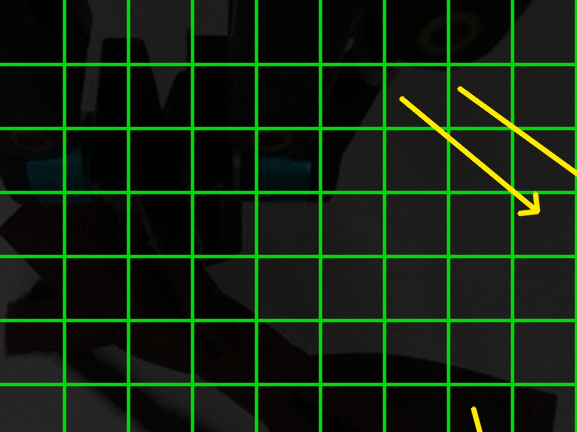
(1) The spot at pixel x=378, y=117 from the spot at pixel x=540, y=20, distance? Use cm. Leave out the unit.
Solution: 5.1
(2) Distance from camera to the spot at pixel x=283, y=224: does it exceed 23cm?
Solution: No
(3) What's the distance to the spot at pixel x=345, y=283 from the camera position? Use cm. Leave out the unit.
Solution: 17.7
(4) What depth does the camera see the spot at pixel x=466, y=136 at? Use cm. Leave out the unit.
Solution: 16.5
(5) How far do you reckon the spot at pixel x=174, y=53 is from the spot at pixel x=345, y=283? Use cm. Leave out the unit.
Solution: 9.3
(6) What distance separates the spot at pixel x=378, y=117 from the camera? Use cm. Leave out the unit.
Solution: 16.4
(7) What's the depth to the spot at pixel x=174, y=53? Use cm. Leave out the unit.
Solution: 16.0
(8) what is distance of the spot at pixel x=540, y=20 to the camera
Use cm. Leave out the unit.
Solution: 15.7
